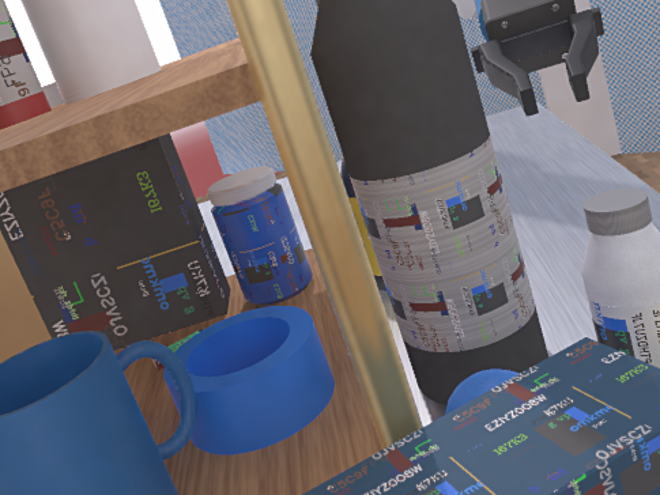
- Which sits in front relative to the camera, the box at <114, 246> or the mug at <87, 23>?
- the mug
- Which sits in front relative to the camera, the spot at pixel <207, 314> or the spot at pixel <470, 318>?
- the spot at pixel <470, 318>
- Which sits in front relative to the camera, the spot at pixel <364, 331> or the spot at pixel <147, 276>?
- the spot at pixel <364, 331>
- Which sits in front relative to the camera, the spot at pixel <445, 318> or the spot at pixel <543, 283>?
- the spot at pixel <445, 318>
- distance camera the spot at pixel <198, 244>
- approximately 65.4 centimeters
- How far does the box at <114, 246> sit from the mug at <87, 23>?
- approximately 23.1 centimeters
